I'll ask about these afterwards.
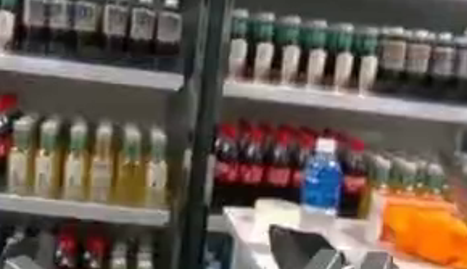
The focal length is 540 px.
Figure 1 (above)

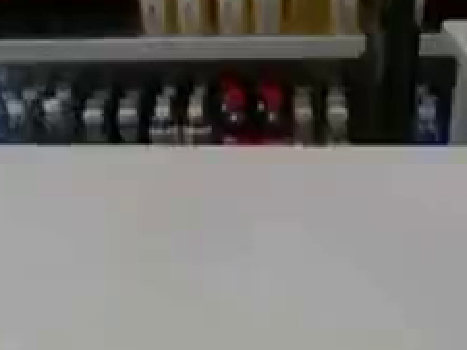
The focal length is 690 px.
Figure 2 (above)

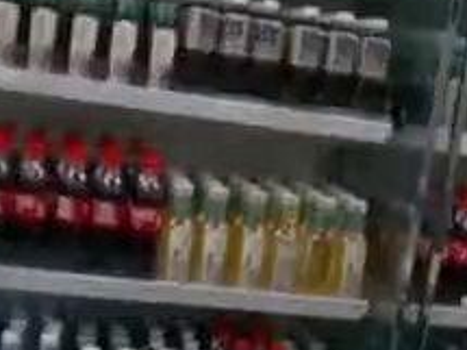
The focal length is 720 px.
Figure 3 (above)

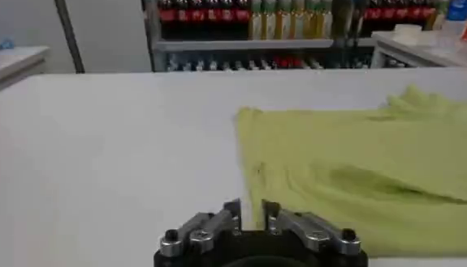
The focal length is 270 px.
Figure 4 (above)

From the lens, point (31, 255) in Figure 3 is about 1.31 m away.
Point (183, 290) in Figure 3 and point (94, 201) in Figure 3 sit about 0.23 m from each other.
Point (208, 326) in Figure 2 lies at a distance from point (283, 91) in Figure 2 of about 1.08 m.
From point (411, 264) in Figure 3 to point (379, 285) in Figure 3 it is 0.09 m.
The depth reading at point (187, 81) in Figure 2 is 1.58 m.
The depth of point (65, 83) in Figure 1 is 1.61 m.
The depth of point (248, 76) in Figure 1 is 1.47 m.
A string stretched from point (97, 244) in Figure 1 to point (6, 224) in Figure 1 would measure 0.32 m.
